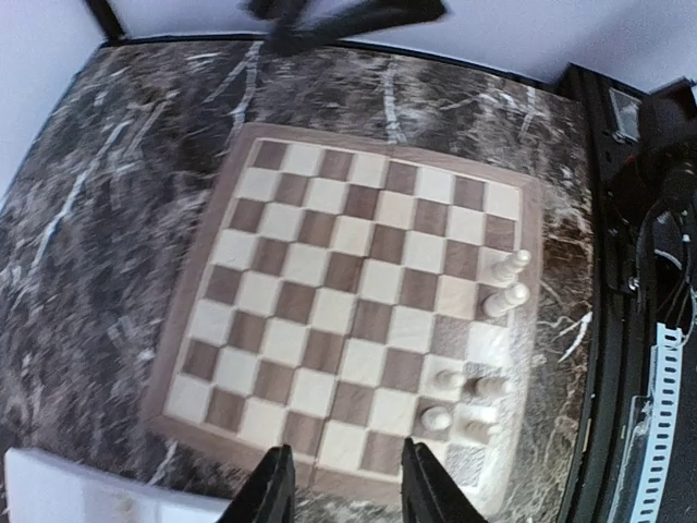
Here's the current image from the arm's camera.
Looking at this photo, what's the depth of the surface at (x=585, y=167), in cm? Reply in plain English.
The estimated depth of the surface at (x=585, y=167) from the camera is 33.4 cm.
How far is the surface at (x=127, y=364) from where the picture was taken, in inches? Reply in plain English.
From where the picture was taken, the surface at (x=127, y=364) is about 11.4 in away.
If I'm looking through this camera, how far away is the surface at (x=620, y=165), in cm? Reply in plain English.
The distance between the lens and the surface at (x=620, y=165) is 32.4 cm.
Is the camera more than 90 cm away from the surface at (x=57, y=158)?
no
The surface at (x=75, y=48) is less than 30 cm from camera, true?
no
